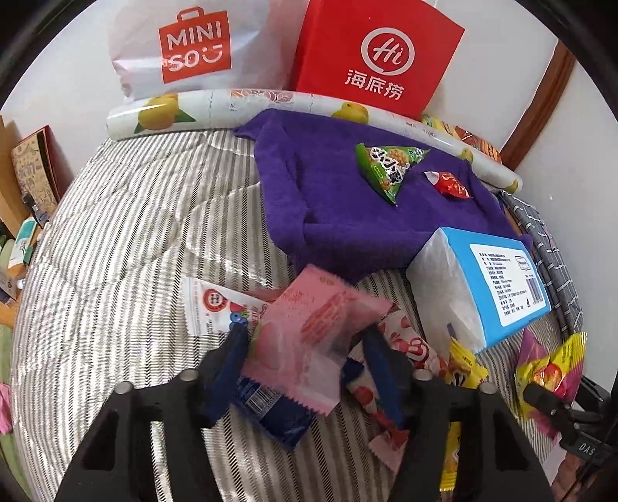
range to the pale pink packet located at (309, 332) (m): 0.105
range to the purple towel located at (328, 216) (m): 0.197
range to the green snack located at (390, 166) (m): 0.206
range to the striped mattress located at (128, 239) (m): 0.150
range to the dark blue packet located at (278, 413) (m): 0.103
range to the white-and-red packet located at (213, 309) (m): 0.119
